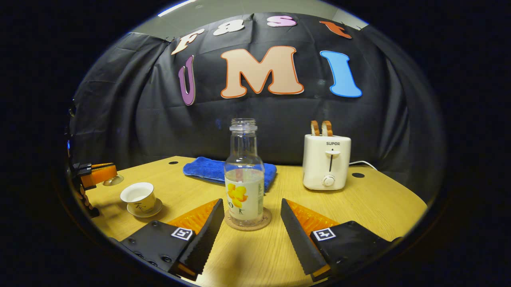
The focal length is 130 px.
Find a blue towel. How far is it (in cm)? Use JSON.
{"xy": [204, 168], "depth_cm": 40.0}
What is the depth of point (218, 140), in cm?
62.3
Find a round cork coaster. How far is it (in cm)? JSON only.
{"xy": [266, 214], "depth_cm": 21.4}
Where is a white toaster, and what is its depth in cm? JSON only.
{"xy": [327, 150], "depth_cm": 27.1}
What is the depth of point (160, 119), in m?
0.727
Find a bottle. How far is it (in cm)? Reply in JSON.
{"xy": [244, 166], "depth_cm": 16.2}
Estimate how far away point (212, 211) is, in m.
0.107
